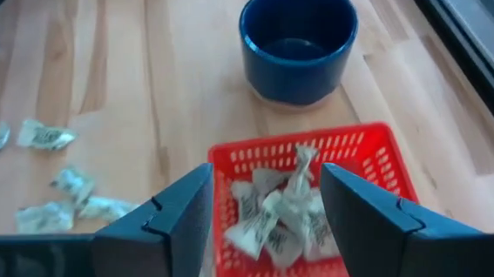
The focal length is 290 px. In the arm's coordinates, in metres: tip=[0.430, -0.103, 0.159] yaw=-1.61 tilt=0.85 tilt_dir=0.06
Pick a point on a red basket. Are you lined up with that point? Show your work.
Red basket: pixel (366, 152)
Where the gripper would land if lowered straight down: (279, 233)
Offset right in the image ≈ 0.083 m
Offset up in the image ≈ 0.067 m
Image right, in the arm's axes = (cos(yaw), sin(yaw)) = (cos(-1.61), sin(-1.61)) = (-0.039, -0.999)
Image up, in the arm's axes = (-sin(yaw), cos(yaw)) = (0.999, -0.039)
Move = offset right × image right + offset up × image up = 0.083 × (-0.039, -0.999) + 0.067 × (0.999, -0.039) = (0.064, -0.086) m
Target = tip + move = (0.430, -0.103) + (0.064, -0.086) = (0.494, -0.189) m
Distance to move = √(0.064² + (-0.086)²) = 0.107 m
Lined up (within 0.02 m)? 0.107 ≥ 0.02, so no
